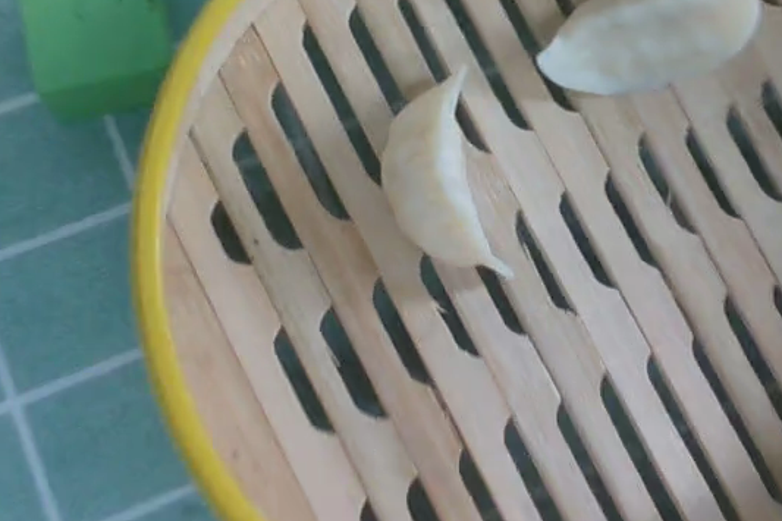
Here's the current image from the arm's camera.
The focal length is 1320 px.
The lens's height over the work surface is 38 cm.
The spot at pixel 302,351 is 3 cm above the work surface.
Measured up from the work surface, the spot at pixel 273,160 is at 3 cm.
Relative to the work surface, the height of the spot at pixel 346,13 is 3 cm.
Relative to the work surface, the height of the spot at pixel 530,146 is 3 cm.
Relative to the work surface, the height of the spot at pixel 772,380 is 3 cm.
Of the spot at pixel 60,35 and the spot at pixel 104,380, the spot at pixel 60,35 is higher.
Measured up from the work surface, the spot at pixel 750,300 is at 3 cm.
